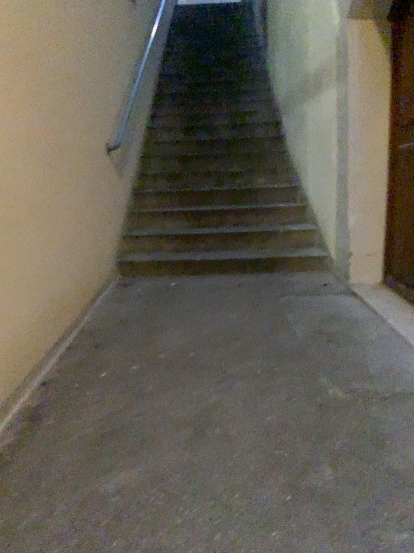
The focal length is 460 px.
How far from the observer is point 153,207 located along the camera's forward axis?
14.4 feet

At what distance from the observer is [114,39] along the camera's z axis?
3729 mm

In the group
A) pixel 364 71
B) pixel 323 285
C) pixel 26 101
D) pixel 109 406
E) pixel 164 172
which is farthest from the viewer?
pixel 164 172

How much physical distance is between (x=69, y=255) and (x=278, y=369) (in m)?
1.27

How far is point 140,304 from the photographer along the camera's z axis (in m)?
3.02

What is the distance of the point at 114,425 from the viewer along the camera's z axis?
1665 millimetres

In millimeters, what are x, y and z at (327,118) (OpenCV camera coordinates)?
(934, -1161, 3555)

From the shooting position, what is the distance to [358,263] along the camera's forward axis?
10.5 ft

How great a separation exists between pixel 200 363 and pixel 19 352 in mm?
780

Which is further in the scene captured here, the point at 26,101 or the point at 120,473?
the point at 26,101

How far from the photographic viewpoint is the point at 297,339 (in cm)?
233

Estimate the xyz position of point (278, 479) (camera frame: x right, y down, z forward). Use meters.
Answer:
(0.21, 0.61, 1.35)

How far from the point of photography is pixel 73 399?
185 cm

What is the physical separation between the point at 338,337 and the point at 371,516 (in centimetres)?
117

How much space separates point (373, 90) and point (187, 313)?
1814 mm

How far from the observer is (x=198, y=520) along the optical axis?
48.2 inches

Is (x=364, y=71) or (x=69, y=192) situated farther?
(x=364, y=71)

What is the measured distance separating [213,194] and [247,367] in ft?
9.10

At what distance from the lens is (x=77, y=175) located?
2.69 meters

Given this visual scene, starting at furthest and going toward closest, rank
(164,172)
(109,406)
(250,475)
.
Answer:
(164,172)
(109,406)
(250,475)

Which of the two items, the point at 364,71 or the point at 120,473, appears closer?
the point at 120,473

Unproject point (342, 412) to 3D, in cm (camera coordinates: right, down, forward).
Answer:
(49, 51, 166)

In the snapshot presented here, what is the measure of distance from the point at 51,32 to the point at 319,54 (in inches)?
88.6
